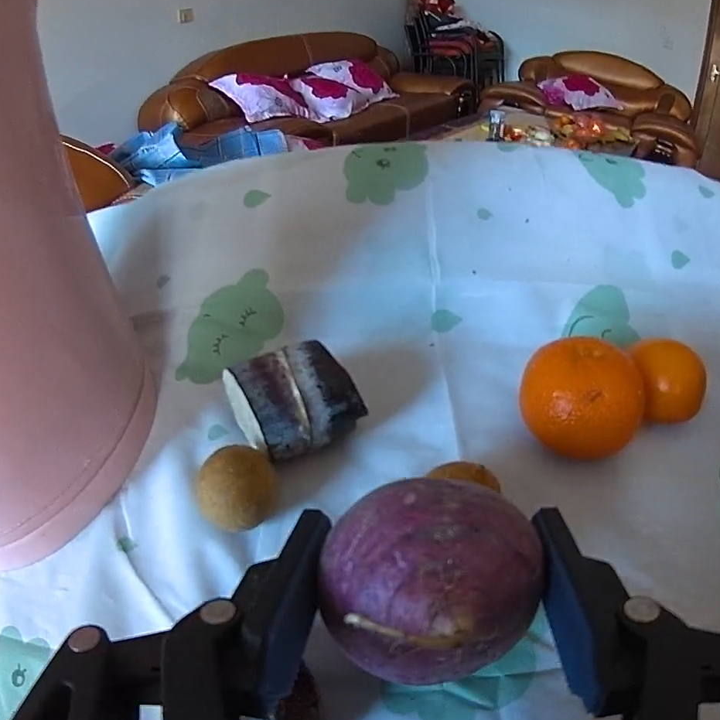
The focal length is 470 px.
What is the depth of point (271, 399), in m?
0.142
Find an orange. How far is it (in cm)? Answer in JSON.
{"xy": [582, 392], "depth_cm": 15.3}
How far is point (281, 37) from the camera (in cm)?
212.9
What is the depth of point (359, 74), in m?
2.338
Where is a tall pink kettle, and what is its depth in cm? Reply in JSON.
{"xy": [28, 389], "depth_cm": 11.0}
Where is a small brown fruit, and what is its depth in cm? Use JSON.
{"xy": [234, 490], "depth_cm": 13.1}
